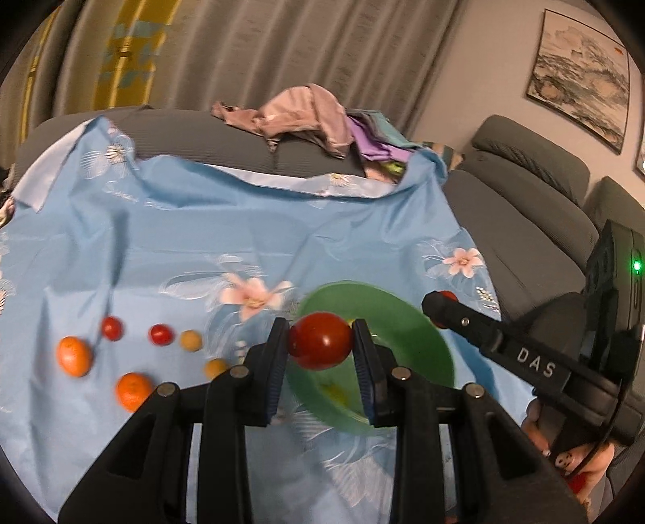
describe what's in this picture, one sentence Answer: A black gripper holds a round red tomato over a green bowl on a blue floral cloth scattered with small red, orange and yellow fruits, with a grey sofa behind and a hand holding a second black device at the right.
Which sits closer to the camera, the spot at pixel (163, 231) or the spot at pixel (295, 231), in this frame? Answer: the spot at pixel (163, 231)
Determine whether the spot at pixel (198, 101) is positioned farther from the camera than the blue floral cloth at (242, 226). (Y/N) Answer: Y
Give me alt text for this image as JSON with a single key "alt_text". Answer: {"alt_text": "Black gripper holding a red tomato above a green bowl on a blue floral cloth in a living room"}
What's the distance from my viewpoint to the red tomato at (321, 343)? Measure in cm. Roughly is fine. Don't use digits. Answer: ten centimetres
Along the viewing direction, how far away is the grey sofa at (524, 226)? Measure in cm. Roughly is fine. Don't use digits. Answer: sixty-three centimetres
